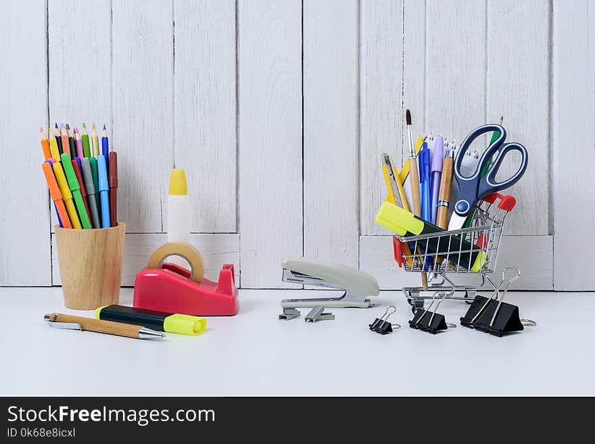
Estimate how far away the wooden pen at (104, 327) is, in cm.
75.0
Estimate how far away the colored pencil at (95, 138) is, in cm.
89.9
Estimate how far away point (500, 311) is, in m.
0.758
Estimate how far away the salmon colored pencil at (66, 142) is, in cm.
87.5
